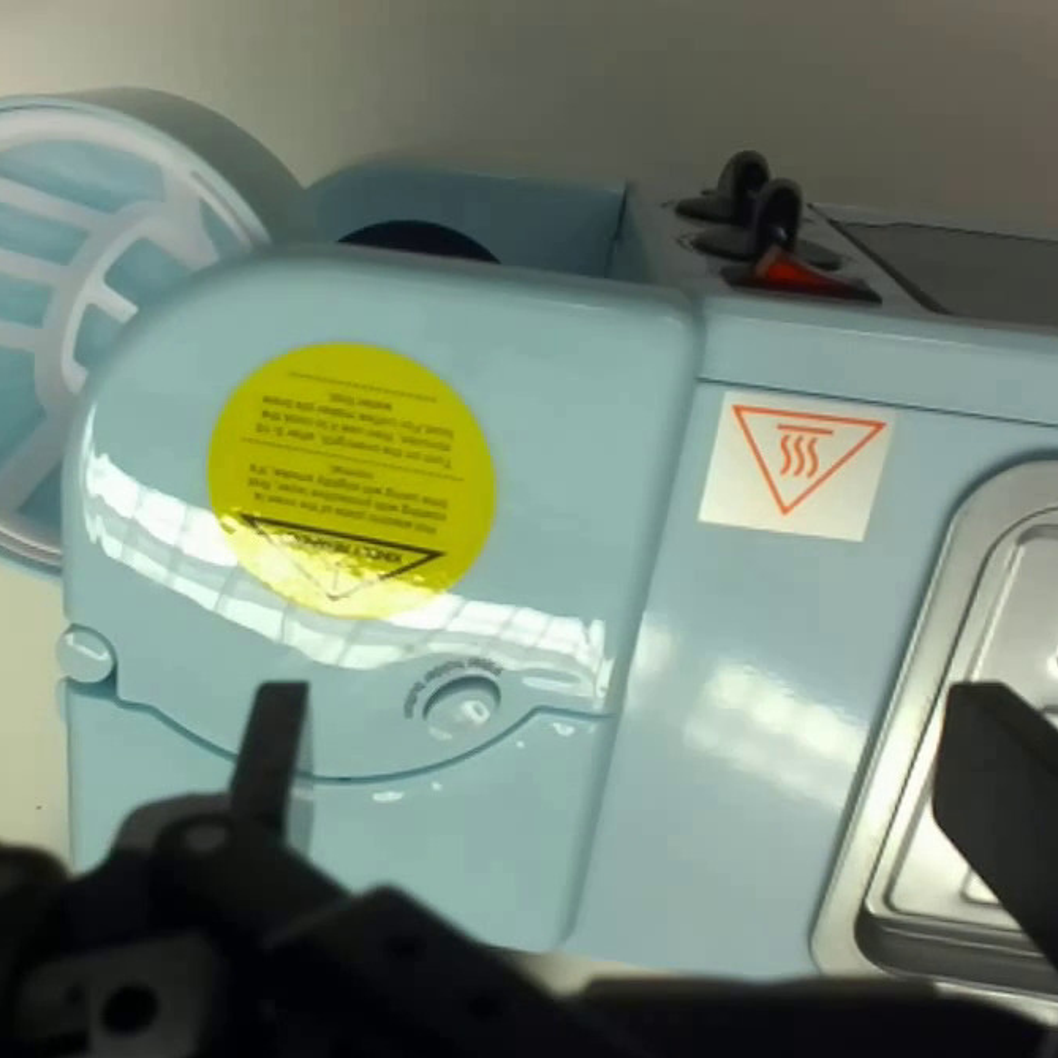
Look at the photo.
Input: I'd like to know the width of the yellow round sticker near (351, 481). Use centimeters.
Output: 6 centimeters.
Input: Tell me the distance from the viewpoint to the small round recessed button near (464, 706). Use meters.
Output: 0.28 meters.
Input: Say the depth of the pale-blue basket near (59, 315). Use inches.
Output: 12 inches.
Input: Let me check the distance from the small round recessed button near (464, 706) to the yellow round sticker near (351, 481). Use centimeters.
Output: 6 centimeters.
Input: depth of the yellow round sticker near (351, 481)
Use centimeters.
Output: 26 centimeters.
